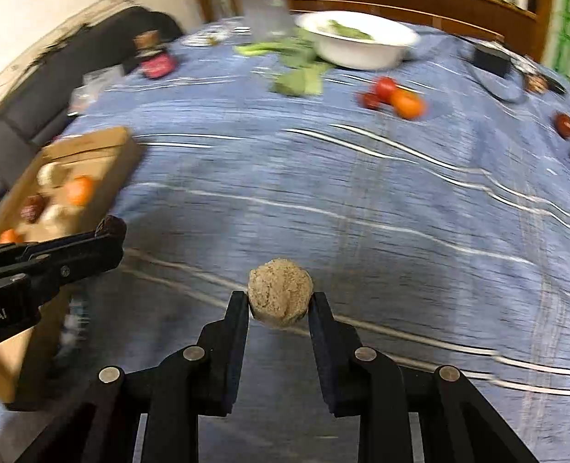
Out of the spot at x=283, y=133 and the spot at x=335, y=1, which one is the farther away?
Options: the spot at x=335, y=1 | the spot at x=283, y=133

the spot at x=335, y=1

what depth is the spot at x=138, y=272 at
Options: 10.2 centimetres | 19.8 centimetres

19.8 centimetres

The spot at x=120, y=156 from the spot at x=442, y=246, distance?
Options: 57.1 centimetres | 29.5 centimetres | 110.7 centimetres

29.5 centimetres

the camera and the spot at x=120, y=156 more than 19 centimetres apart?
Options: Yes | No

Yes

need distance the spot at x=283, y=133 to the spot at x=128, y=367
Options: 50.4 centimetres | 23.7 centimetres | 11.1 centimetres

23.7 centimetres

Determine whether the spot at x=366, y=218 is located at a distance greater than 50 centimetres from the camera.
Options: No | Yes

No

